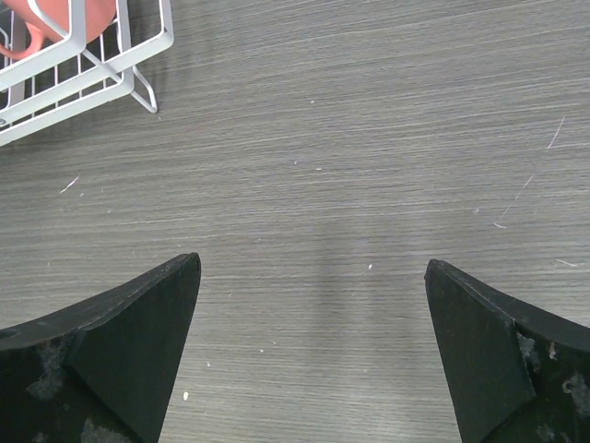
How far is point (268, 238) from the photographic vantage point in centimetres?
32.4

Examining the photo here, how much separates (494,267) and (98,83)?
0.383 m

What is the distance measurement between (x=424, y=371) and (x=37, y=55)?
355 mm

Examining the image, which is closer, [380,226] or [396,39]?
[380,226]

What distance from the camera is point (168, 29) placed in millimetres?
327

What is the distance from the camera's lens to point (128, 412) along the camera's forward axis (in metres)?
0.099

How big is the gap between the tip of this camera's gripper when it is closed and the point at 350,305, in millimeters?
151

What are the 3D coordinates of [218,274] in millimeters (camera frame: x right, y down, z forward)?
(-62, 43, 329)

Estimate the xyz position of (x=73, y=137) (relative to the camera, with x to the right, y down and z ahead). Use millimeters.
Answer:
(-229, -87, 424)

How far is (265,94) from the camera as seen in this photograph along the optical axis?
365mm

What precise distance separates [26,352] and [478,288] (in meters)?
0.103

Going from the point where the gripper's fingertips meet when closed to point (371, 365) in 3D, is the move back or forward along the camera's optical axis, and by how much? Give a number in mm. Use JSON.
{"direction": "forward", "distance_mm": 124}

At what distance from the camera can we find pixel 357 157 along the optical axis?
0.320 m

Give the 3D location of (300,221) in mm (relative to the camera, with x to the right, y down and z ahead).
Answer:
(5, 0, 320)

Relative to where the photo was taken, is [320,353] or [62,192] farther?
[62,192]

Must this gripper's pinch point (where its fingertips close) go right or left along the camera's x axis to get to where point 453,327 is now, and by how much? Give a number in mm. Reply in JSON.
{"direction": "right", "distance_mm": 43}

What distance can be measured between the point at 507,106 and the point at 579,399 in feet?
0.932

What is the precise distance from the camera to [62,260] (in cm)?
38.4

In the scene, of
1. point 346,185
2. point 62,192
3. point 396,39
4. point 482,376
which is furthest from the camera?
point 62,192

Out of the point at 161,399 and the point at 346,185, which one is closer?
the point at 161,399

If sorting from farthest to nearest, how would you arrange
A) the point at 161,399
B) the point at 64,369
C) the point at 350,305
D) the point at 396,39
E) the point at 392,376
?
1. the point at 396,39
2. the point at 350,305
3. the point at 392,376
4. the point at 161,399
5. the point at 64,369

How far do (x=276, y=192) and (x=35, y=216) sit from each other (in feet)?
0.837

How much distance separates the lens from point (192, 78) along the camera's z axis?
15.60 inches

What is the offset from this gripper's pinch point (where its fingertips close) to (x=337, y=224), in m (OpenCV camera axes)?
(0.028, -0.015, 0.160)

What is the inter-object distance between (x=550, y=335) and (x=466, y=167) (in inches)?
9.40

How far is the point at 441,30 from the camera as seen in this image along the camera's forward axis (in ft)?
1.074

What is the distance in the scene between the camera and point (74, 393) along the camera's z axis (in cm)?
7.7
